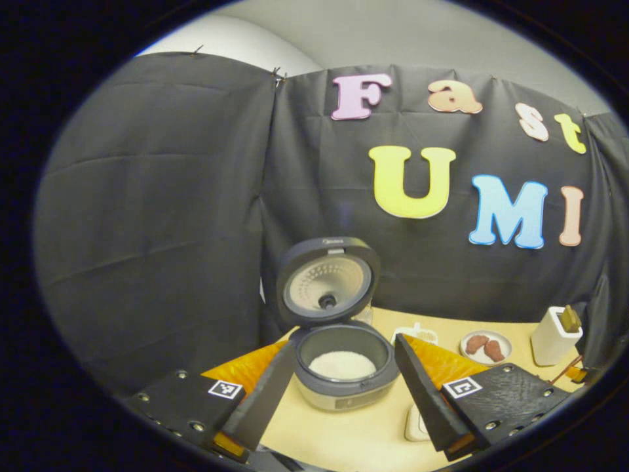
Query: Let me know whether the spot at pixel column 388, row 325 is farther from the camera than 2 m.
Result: no
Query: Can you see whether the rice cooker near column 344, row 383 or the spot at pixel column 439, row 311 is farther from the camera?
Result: Probably the spot at pixel column 439, row 311.
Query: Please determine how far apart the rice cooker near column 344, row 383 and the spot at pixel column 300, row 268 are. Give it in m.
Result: Roughly 0.284 m.
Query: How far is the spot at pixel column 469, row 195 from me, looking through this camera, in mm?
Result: The spot at pixel column 469, row 195 sits about 658 mm away.
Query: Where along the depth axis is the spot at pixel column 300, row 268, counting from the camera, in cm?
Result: It's about 42.7 cm away.
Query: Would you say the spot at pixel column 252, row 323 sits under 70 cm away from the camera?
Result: no
